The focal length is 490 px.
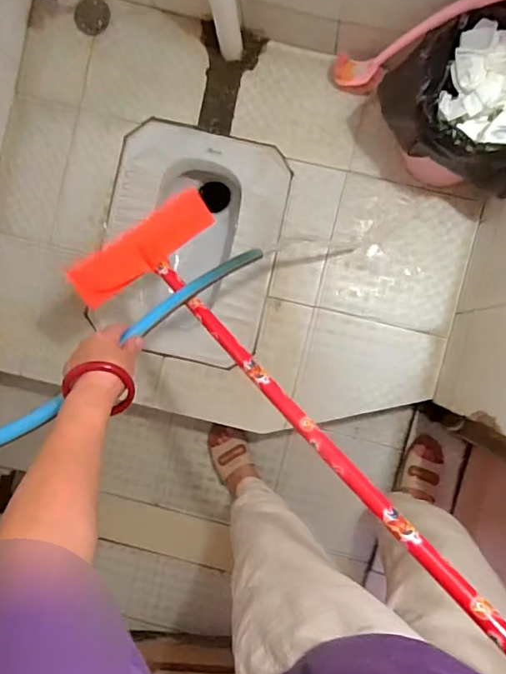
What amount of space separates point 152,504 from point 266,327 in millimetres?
549

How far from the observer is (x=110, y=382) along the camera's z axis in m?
0.532

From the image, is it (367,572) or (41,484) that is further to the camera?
(367,572)

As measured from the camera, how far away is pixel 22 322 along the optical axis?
1.123m

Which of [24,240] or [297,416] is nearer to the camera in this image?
[297,416]

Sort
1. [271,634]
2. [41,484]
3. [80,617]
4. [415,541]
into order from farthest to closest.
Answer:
[80,617]
[271,634]
[415,541]
[41,484]

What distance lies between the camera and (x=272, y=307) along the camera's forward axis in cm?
108.4

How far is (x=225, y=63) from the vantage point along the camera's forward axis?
1.077 meters

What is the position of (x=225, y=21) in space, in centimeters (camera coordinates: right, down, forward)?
(-4.9, -58.8, 95.5)

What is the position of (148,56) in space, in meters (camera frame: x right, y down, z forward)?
(-0.219, -0.595, 1.093)

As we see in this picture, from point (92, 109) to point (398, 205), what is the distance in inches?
27.30

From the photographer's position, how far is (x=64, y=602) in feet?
3.696

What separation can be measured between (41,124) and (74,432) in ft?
2.866

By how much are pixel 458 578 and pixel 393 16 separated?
0.929 meters

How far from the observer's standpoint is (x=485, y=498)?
118.9 centimetres

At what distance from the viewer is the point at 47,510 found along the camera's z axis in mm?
414

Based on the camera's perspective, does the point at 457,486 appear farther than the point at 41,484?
Yes

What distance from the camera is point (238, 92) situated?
3.539 feet

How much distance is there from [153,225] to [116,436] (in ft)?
2.260

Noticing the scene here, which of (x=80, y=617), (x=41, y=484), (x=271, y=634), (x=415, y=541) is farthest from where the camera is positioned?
(x=80, y=617)

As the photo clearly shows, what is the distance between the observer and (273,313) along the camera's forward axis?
1.085m

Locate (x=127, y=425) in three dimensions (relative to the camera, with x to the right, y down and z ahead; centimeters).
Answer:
(-32.2, 23.2, 127.9)

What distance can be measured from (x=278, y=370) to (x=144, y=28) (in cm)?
78.0
